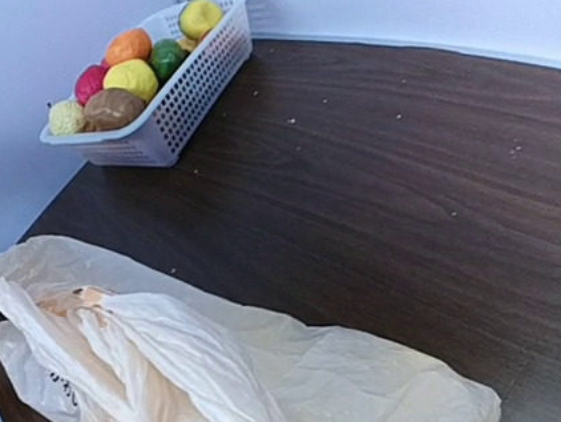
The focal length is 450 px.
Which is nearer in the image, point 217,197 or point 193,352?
point 193,352

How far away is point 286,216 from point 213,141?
0.199 metres

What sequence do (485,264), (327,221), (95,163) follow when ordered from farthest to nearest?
(95,163) → (327,221) → (485,264)

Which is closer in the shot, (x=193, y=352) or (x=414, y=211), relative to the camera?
(x=193, y=352)

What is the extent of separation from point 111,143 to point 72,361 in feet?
1.587

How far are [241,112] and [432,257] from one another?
0.365 meters

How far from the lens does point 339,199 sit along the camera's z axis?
45.2 cm

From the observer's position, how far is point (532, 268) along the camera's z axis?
32.1 centimetres

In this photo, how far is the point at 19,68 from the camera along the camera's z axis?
652 millimetres

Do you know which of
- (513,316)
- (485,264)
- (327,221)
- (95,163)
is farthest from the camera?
(95,163)

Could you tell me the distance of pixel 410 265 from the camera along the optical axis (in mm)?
372

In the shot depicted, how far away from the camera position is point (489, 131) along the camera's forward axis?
0.425m

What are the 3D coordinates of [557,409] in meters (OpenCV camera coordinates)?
(0.190, 0.136, 0.249)

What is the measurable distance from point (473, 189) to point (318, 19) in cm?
42.0

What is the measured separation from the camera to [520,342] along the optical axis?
0.955 feet

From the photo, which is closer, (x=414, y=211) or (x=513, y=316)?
(x=513, y=316)

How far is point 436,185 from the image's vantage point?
0.411 metres

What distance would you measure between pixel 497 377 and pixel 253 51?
2.067 ft

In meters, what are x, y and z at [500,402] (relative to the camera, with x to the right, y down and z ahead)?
(0.154, 0.134, 0.271)

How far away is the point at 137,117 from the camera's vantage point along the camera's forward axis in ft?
1.686

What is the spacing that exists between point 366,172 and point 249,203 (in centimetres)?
13.4

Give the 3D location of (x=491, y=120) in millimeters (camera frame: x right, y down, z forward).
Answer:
(221, -94, 432)

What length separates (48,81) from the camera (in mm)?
701
